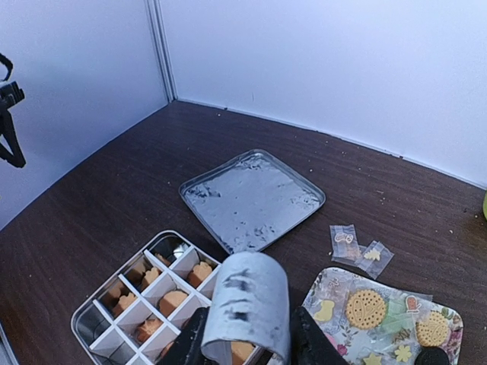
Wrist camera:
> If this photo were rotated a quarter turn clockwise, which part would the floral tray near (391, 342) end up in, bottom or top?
Bottom
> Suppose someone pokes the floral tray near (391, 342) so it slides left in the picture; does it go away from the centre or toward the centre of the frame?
Toward the centre
